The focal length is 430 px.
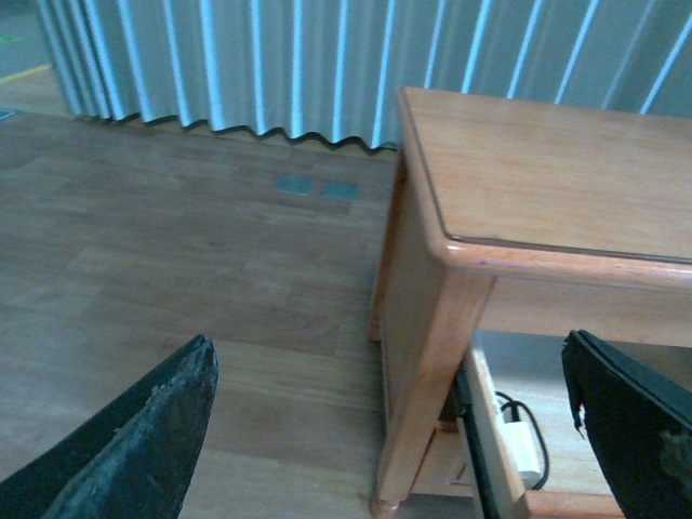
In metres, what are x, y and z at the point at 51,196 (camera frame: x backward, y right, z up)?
(-1.379, -0.950, 0.222)

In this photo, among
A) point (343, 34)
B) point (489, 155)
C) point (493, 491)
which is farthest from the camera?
point (343, 34)

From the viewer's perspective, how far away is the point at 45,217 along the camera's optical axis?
127.5cm

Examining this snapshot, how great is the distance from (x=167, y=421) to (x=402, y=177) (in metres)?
0.670

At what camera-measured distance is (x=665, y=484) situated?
0.073 m

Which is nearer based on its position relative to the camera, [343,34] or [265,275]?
[265,275]

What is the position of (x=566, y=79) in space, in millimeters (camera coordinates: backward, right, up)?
(-1629, 839, 707)

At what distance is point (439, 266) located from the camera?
34.6 cm

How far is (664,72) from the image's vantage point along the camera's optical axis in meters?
1.434

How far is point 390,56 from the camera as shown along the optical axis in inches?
67.03

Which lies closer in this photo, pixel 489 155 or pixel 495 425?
pixel 495 425

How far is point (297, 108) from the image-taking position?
5.959ft

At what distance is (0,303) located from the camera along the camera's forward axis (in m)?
0.965

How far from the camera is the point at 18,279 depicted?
1038 mm

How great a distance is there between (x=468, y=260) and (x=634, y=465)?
9.77 inches

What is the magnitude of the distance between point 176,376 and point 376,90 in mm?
1861

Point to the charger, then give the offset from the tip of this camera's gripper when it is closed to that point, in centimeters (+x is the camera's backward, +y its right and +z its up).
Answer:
(524, 455), offset (-25.2, 13.8, -13.9)

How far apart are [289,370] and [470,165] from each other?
0.601 meters
